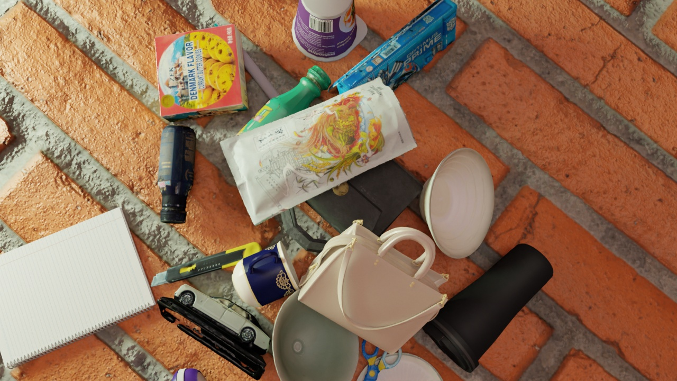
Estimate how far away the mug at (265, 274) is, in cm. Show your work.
Opposite edges: (235, 291), (292, 264)
Actual size across the view ~ 9.7 cm
Size in the image = sqrt((292 - 235)**2 + (291 - 264)**2) = 63 px
Focal length ~ 490 px
Depth = focal length * actual size / size in the image = 490 * 9.7 / 63 = 75.4 cm
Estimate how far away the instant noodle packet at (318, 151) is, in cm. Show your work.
Opposite edges: (236, 187), (405, 116)
Actual size across the view ~ 27.4 cm
Size in the image = sqrt((405 - 236)**2 + (187 - 116)**2) = 183 px
Depth = focal length * actual size / size in the image = 490 * 27.4 / 183 = 73.4 cm
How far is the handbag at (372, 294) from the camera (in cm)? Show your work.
Opposite edges: (325, 245), (438, 312)
Actual size across the view ~ 19.2 cm
Size in the image = sqrt((438 - 325)**2 + (312 - 245)**2) = 131 px
Depth = focal length * actual size / size in the image = 490 * 19.2 / 131 = 71.8 cm
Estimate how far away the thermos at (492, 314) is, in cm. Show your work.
Opposite edges: (541, 253), (444, 353)
Actual size across the view ~ 22.1 cm
Size in the image = sqrt((541 - 444)**2 + (353 - 253)**2) = 139 px
Depth = focal length * actual size / size in the image = 490 * 22.1 / 139 = 77.9 cm
